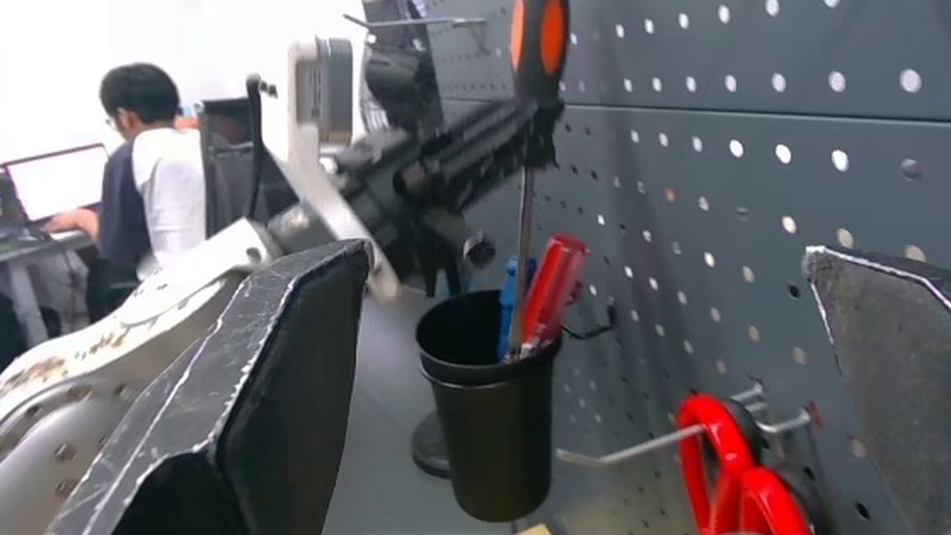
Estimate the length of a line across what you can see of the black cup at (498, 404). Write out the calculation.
Real span ≈ 6.6 cm
Edge pixels: (438, 419), (551, 391)
Span in pixels = √((551 − 438)² + (419 − 391)²) = 116 px
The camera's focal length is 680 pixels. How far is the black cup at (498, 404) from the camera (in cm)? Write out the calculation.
Distance = focal length × real span ÷ span in pixels = 680 × 6.6 ÷ 116 = 38.7 cm
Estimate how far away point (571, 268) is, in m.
0.358
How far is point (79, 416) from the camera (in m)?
0.218
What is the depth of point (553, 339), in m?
0.369
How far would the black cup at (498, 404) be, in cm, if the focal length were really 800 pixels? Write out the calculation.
Distance = focal length × real span ÷ span in pixels = 800 × 6.6 ÷ 116 = 45.5 cm
